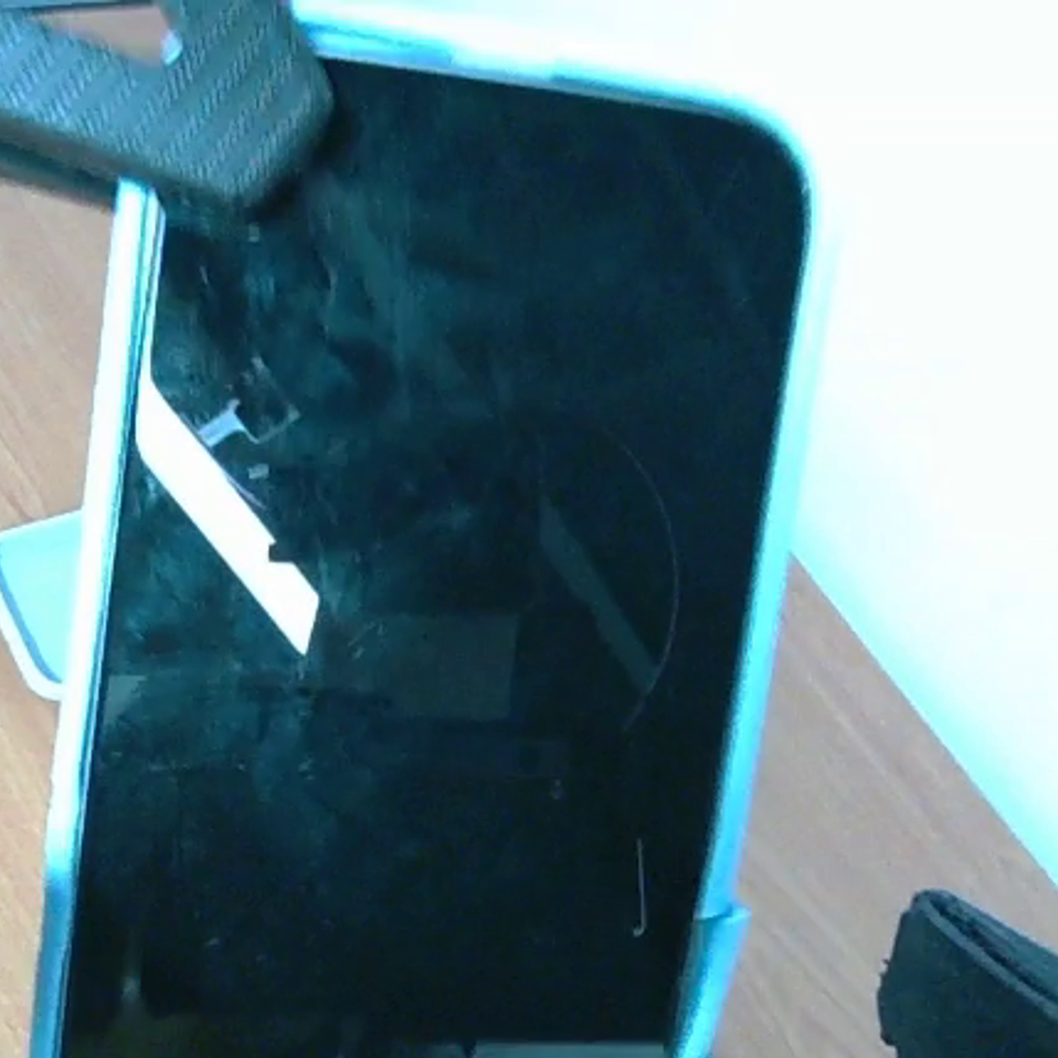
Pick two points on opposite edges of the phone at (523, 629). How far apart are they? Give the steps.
Actual span ≈ 7.6 cm
Opposite edges: (80, 581), (771, 656)
Span in pixels = √((771 - 80)² + (656 - 581)²) = 695 px
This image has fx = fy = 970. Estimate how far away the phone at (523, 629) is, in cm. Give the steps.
Depth = focal length × actual span / span in pixels = 970 × 7.6 / 695 = 10.6 cm
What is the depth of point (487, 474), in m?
0.106
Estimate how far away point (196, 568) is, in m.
0.105
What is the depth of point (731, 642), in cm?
10.7
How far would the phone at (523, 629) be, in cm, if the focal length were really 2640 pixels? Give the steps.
Depth = focal length × actual span / span in pixels = 2640 × 7.6 / 695 = 28.9 cm
